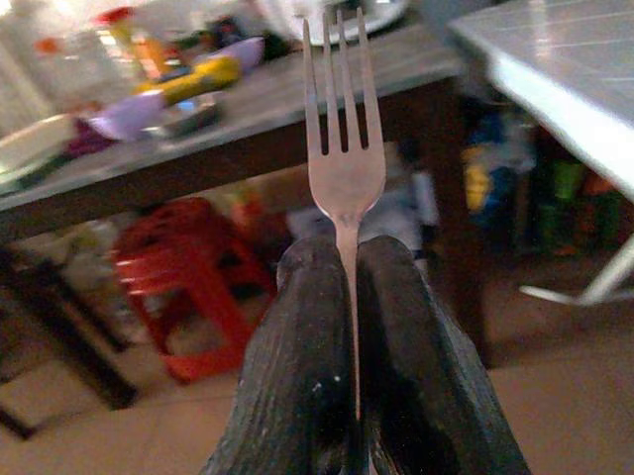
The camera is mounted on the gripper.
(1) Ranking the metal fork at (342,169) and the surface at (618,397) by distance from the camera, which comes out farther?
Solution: I'd go with the surface at (618,397).
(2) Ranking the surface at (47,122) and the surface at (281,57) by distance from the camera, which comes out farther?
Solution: I'd go with the surface at (281,57).
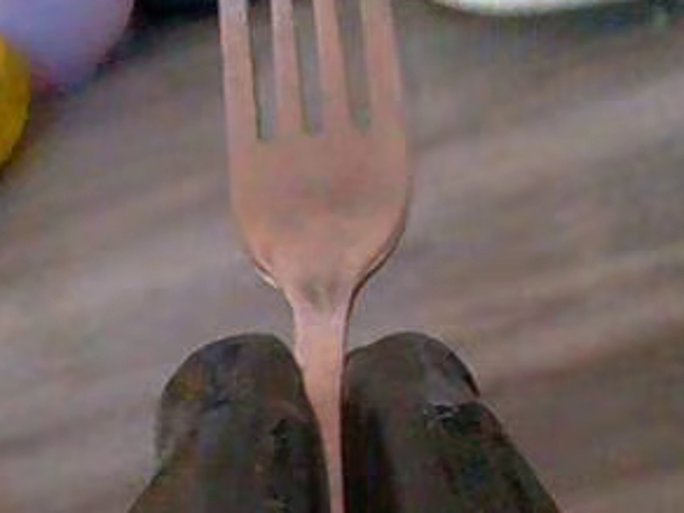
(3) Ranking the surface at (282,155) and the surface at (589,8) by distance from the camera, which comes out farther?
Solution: I'd go with the surface at (589,8).
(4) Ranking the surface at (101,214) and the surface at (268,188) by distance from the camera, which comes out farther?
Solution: I'd go with the surface at (101,214).
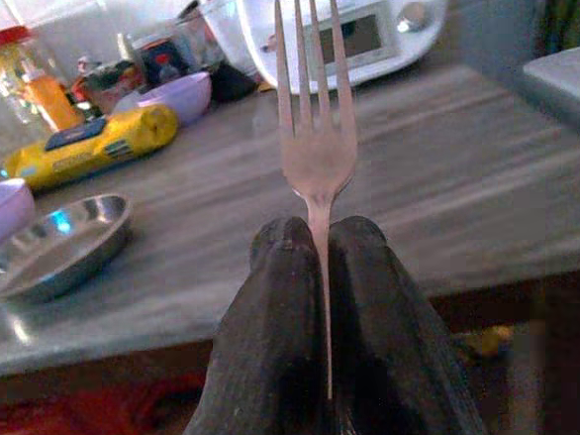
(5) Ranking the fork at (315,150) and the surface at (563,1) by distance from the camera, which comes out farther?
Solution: I'd go with the surface at (563,1).
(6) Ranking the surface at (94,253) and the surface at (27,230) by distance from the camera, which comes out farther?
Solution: I'd go with the surface at (27,230).
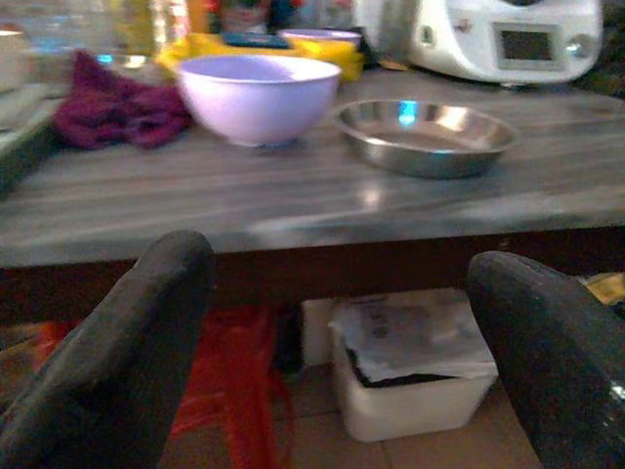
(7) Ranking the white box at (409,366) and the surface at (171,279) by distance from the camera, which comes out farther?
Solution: I'd go with the white box at (409,366).
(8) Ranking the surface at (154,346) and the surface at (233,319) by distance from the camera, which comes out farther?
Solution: I'd go with the surface at (233,319).
